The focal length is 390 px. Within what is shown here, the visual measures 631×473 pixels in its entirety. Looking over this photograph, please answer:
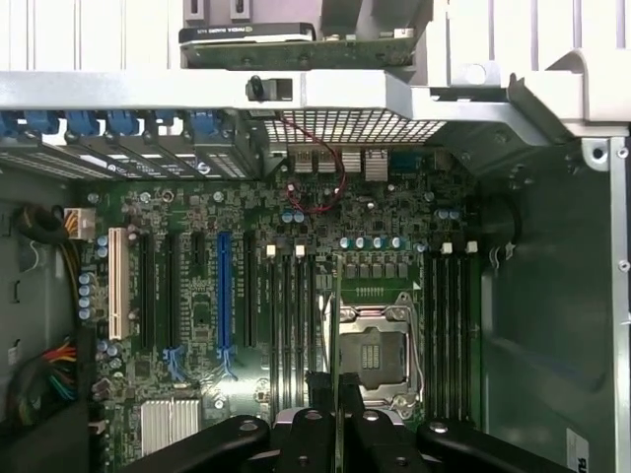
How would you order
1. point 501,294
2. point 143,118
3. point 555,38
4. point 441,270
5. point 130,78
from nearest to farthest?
1. point 130,78
2. point 143,118
3. point 501,294
4. point 441,270
5. point 555,38

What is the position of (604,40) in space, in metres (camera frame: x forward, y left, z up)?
(0.345, -0.261, 0.180)

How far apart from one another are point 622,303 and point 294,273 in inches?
8.19

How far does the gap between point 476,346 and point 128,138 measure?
0.958 ft

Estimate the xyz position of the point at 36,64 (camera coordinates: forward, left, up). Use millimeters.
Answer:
(326, 236, 150)

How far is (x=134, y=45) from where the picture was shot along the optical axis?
329 mm

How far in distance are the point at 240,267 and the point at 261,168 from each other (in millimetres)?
81

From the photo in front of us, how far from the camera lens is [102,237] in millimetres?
302

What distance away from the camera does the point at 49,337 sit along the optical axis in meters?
0.280

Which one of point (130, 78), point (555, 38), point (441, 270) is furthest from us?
point (555, 38)

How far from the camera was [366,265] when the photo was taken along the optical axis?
1.022 feet

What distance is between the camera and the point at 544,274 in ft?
0.760

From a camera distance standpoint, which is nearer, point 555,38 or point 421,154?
point 421,154

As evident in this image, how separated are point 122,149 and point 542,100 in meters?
0.212

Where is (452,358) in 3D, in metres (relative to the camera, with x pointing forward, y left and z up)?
(0.311, -0.111, -0.094)

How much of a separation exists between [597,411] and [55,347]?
0.333m

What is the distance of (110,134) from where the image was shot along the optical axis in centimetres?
20.1

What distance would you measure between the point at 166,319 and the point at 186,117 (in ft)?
0.574

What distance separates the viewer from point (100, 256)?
304mm

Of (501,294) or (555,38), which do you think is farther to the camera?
(555,38)

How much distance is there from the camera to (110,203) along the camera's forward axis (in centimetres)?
31.0

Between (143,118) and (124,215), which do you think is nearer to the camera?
(143,118)

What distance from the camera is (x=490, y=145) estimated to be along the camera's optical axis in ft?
0.715
